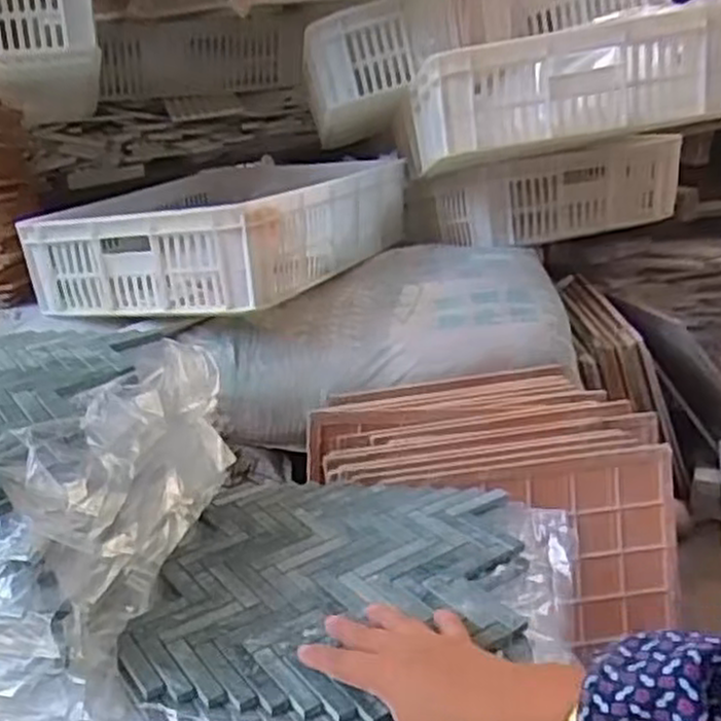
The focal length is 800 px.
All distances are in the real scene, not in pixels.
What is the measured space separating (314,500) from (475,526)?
0.133 m

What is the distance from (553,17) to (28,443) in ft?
4.190

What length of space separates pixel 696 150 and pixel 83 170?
124.5cm

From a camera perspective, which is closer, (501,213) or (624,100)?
(624,100)

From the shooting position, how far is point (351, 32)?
1.281 meters

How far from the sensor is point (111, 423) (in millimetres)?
506

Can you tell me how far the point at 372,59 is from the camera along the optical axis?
1314 millimetres

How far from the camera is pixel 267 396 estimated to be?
3.348 ft

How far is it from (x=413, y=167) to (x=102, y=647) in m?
1.219

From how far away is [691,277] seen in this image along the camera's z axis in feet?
5.582

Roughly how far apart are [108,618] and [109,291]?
61.7cm

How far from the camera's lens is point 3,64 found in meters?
1.064

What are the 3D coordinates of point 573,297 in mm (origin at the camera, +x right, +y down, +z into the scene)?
(343, -98, 1389)

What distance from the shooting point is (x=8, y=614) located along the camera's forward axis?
1.398 feet

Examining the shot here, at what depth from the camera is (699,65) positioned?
1.147 metres

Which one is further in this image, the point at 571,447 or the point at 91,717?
the point at 571,447

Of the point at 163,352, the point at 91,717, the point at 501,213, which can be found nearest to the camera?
the point at 91,717

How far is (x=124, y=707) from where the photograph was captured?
18.20 inches

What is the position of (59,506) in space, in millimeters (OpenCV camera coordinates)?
(-176, 85, 446)

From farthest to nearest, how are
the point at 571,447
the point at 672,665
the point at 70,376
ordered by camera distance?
the point at 571,447 → the point at 70,376 → the point at 672,665

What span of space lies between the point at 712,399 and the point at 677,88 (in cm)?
48.3

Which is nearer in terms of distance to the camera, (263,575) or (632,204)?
(263,575)

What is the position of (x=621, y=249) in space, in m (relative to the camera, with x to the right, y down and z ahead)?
(0.508, -0.213, 1.691)
